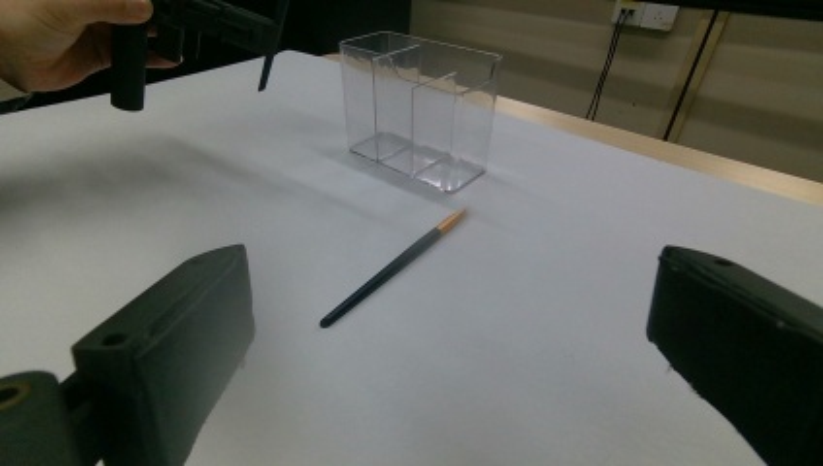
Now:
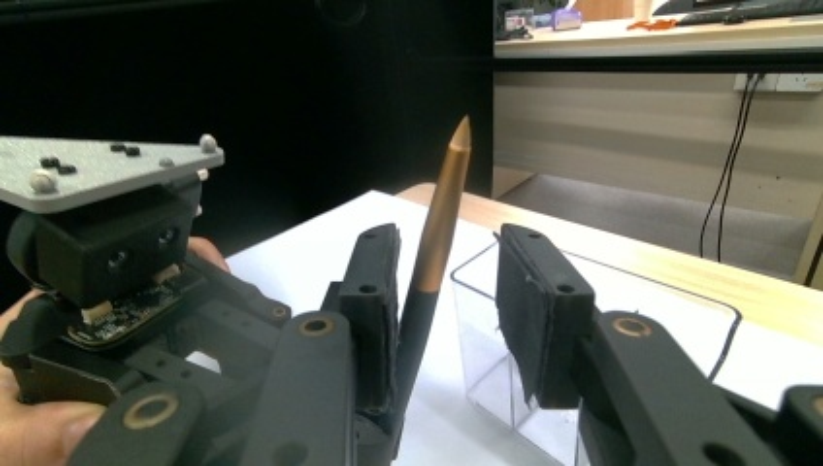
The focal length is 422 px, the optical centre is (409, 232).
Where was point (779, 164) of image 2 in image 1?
[635, 92]
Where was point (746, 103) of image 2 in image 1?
[616, 36]
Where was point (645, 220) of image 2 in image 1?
hidden
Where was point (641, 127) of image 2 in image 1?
[538, 50]
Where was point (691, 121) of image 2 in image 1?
[577, 48]
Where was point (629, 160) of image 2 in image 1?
[526, 81]
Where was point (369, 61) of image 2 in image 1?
out of view
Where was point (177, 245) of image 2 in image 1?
moved
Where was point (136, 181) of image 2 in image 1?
out of view
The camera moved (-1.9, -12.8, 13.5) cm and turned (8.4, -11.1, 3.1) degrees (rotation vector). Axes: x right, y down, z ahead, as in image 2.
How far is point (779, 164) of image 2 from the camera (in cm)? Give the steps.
Match in image 1: (635, 92)
Lens distortion: small
Corrected for the turn = (635, 92) rotated by (-8.4, 11.1, -3.1) degrees = (733, 129)
Shift in x = 733 - 779 = -46 px
Pixels from centre = 733 - 409 = 324 px
Depth = (focal length * move right - pixels from centre * move ahead) / shift = (422 * (-1.9) - 324 * 13.5) / (-46) = (-801.8 - 4374) / (-46) = -5175.8 / (-46) = 112.5 cm
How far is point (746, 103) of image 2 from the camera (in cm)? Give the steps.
Match in image 1: (616, 36)
Lens distortion: small
Corrected for the turn = (616, 36) rotated by (-8.4, 11.1, -3.1) degrees = (702, 75)
Shift in x = 702 - 746 = -44 px
Pixels from centre = 702 - 409 = 293 px
Depth = (focal length * move right - pixels from centre * move ahead) / shift = (422 * (-1.9) - 293 * 13.5) / (-44) = (-801.8 - 3955.5) / (-44) = -4757.3 / (-44) = 108.1 cm
